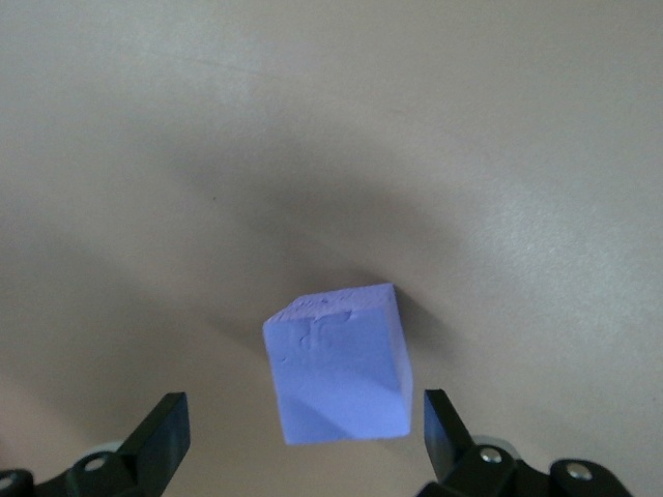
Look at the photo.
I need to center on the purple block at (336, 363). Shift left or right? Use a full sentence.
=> Horizontally, the purple block at (336, 363) is offset from the gripper to the right.
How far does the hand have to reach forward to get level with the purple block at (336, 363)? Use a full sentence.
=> In the gripper's forward direction, the gap from the tips to the purple block at (336, 363) measures 1.2 centimetres.
